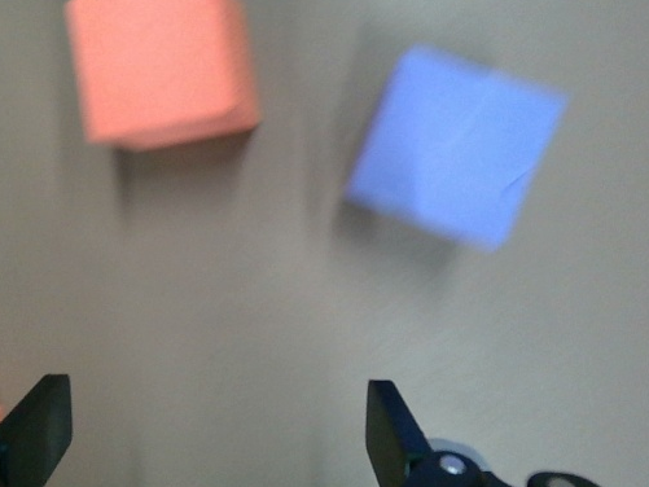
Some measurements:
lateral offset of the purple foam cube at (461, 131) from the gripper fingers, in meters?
Right by 0.087 m.
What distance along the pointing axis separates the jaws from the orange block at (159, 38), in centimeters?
4.7 cm.
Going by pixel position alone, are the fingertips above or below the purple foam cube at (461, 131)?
Below.
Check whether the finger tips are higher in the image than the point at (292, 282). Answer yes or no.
No.
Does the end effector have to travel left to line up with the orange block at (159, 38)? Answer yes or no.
Yes.
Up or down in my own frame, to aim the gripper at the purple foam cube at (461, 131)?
Up.
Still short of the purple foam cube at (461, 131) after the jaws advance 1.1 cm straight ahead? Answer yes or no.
Yes.
